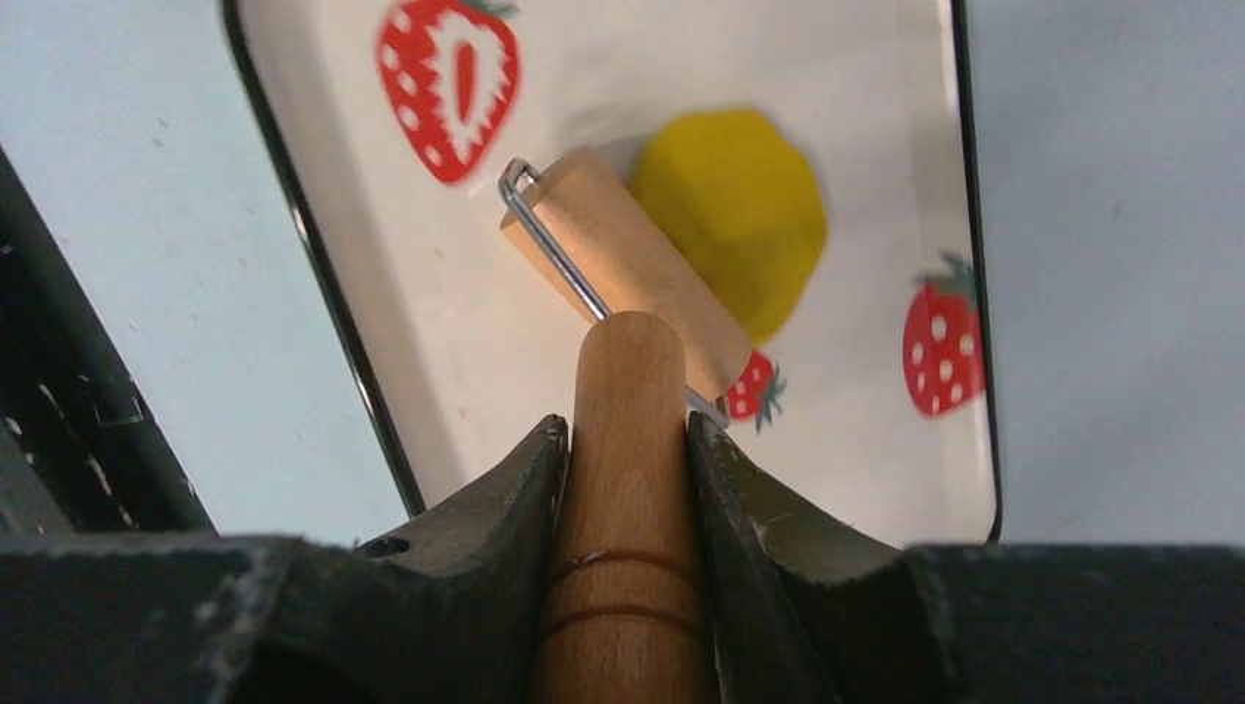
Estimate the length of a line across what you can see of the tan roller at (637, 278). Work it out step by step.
True size ≈ 3.1 cm
Edge pixels: (608, 303), (675, 248)
Size in pixels = √((675 − 608)² + (303 − 248)²) = 87 px
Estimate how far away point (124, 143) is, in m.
0.187
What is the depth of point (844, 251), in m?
0.276
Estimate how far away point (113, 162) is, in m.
0.188
